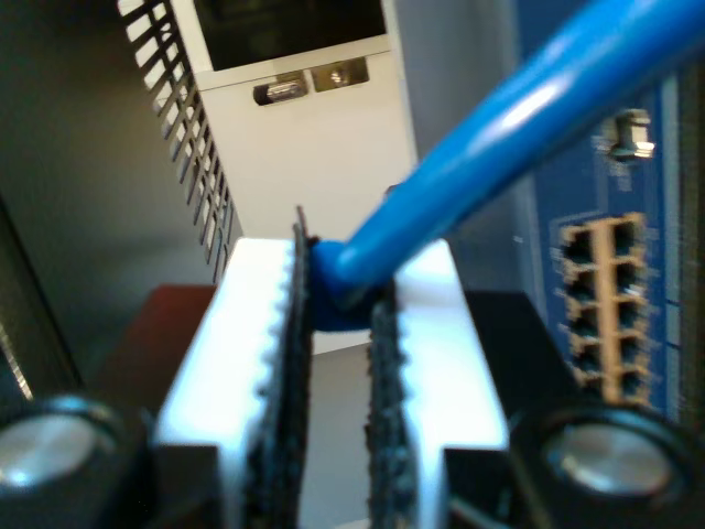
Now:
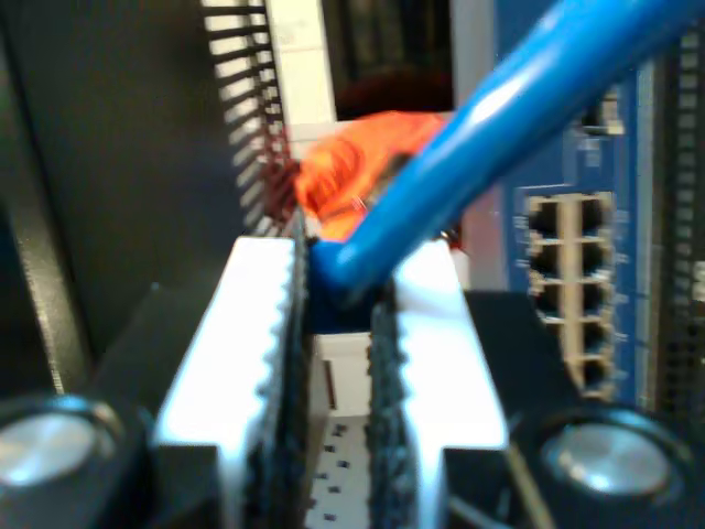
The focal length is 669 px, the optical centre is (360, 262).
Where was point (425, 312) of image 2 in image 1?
moved
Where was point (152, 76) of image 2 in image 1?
[100, 112]
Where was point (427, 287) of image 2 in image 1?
moved
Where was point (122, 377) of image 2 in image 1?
on the gripper
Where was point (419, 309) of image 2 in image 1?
moved
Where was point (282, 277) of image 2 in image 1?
moved
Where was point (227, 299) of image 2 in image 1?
on the gripper
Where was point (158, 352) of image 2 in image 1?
on the gripper
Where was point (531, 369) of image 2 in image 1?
on the gripper
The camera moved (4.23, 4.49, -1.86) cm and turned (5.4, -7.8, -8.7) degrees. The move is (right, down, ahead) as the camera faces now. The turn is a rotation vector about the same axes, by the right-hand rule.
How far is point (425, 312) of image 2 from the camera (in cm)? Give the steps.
Match in image 1: it moved, so can't triangulate
Estimated depth: about 8.7 cm
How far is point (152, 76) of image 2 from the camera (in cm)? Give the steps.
Match in image 1: (100, 112)
Lens distortion: small
With the camera's turn undone = (100, 112) rotated by (-5.4, 7.8, 8.7) degrees = (223, 153)
Disparity in y = 153 - 76 = 77 px
Pixels from centre = 153 - 262 = -109 px
Depth = (focal length * move down - pixels from centre * move ahead) / disparity = (669 * 4.49 - (-109) * (-1.86)) / 77 = (3003.81 - 202.74) / 77 = 2801.07 / 77 = 36.4 cm
